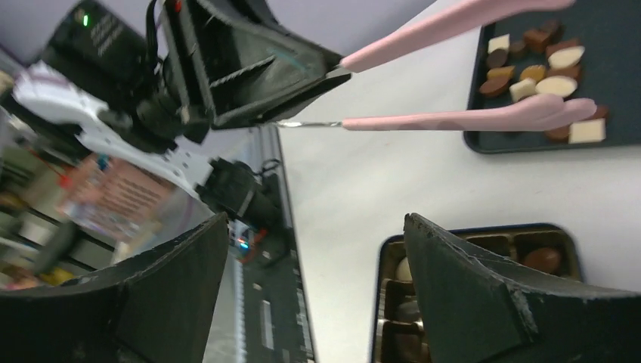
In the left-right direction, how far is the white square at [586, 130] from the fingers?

Right: 29.2 cm.

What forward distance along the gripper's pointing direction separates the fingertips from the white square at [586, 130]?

Roughly 18.5 cm.

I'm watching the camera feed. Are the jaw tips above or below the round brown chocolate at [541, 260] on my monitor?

Above.

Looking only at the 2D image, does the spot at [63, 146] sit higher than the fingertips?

Yes.

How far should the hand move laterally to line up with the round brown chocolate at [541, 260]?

Right: 21.3 cm.

